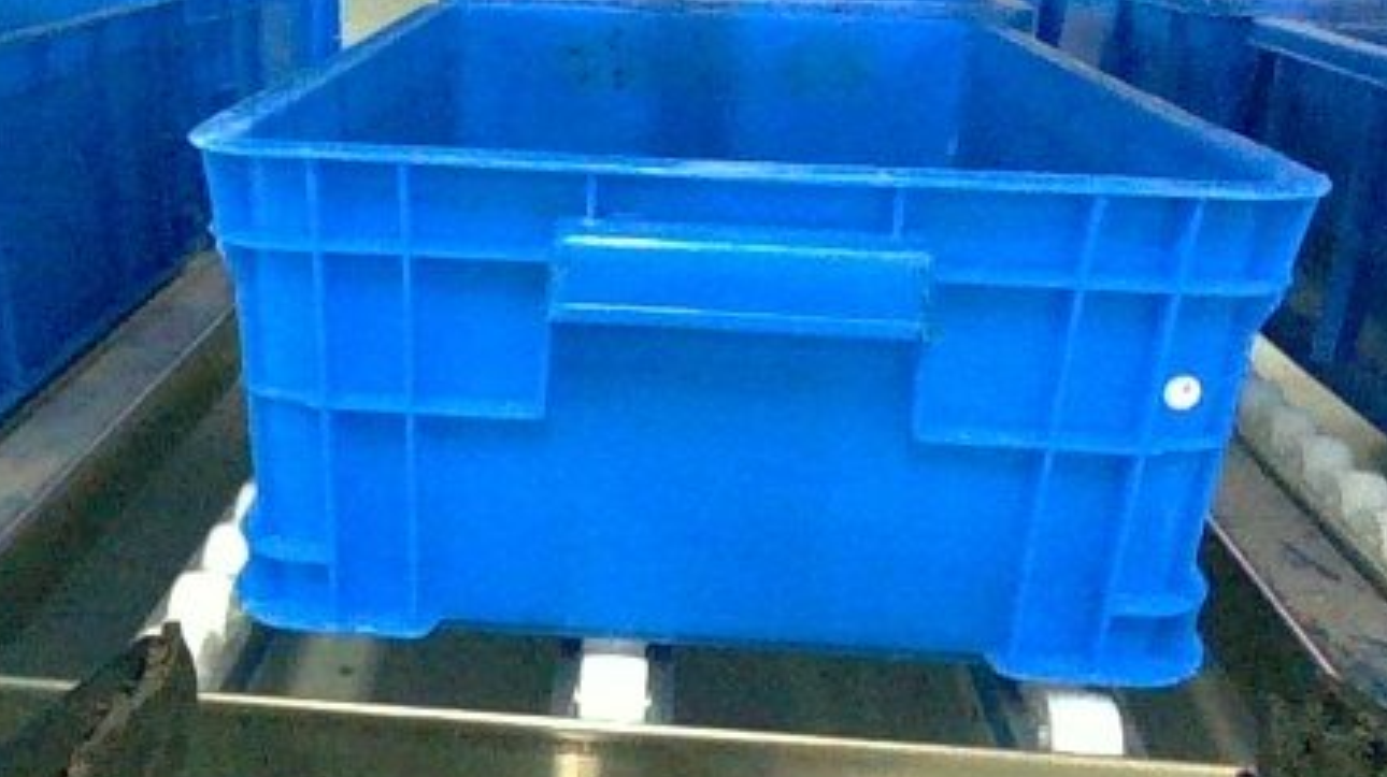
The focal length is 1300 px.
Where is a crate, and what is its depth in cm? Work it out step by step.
Pixel: (743, 359)
Edges: (230, 268), (1254, 338)
Size in the image = √((1254 − 230)² + (338 − 268)²) = 1026 px
Physical size ≈ 29.0 cm
Distance from the camera = focal length × physical size / size in the image = 1300 × 29.0 / 1026 = 36.7 cm
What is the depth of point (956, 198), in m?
0.341
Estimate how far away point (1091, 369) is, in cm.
36.1
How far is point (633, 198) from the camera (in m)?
0.348
